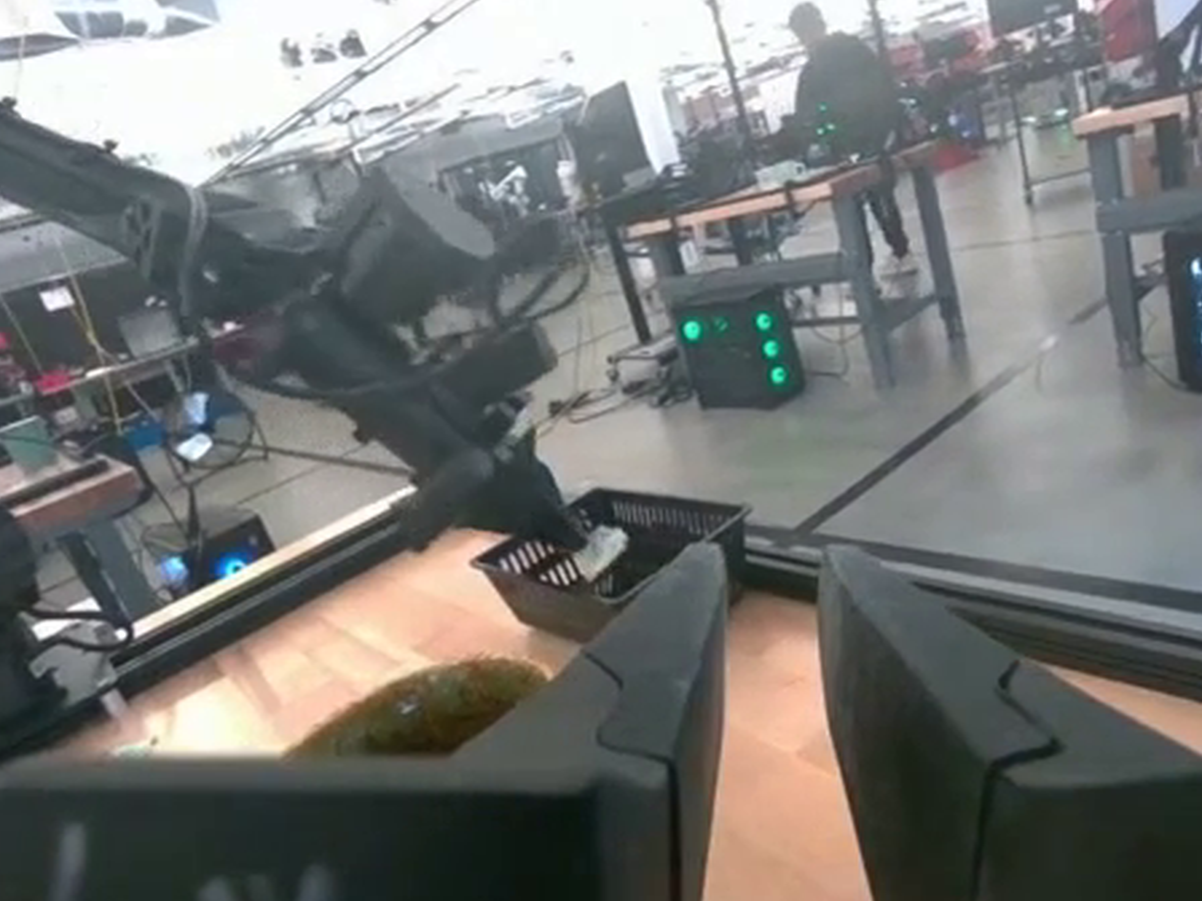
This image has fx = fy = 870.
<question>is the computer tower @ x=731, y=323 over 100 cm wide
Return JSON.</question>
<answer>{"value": false}</answer>
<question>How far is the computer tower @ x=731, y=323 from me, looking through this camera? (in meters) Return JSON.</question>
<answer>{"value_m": 3.828}</answer>
